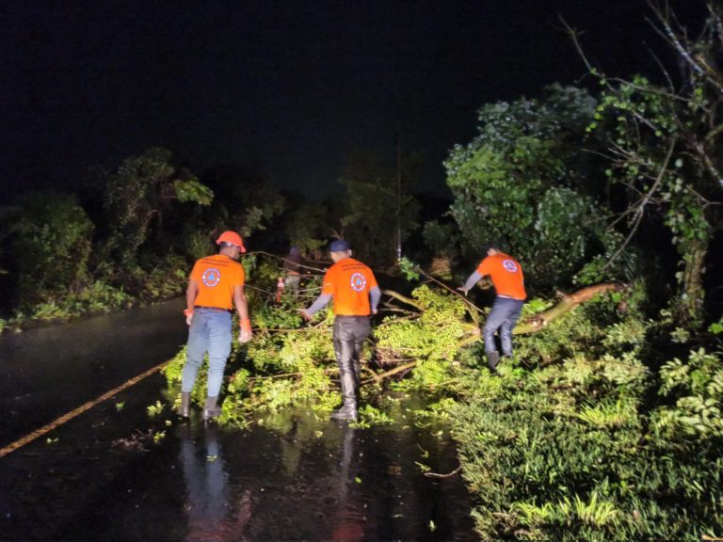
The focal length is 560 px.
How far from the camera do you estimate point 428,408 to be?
616cm

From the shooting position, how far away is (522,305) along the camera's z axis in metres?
6.88

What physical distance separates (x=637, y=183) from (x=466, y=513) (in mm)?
6479

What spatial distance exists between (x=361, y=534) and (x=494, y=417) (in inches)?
90.1

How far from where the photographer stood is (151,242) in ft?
62.3

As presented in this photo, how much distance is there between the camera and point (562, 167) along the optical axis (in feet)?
26.4

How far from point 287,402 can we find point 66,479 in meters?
2.47

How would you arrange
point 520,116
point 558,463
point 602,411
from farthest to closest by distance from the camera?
1. point 520,116
2. point 602,411
3. point 558,463

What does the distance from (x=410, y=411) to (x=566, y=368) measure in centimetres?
187

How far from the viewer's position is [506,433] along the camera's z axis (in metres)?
5.03

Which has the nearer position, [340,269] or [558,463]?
[558,463]

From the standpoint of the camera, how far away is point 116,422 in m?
5.57

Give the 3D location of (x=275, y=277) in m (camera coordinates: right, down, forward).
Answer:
(-1.39, 0.10, 8.95)

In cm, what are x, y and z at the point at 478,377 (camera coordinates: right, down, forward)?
(140, 128, 665)

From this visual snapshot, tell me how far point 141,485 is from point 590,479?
10.9 feet

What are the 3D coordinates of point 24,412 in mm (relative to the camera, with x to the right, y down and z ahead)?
(-3516, 1480, 5809)

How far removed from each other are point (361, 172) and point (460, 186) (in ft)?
79.9

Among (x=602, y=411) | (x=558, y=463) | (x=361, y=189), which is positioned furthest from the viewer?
(x=361, y=189)

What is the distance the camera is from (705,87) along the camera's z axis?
5812mm

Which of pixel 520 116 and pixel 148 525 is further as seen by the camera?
pixel 520 116

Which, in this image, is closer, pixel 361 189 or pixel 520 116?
pixel 520 116

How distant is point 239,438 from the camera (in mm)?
5219

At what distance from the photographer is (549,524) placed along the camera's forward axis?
3.43 meters
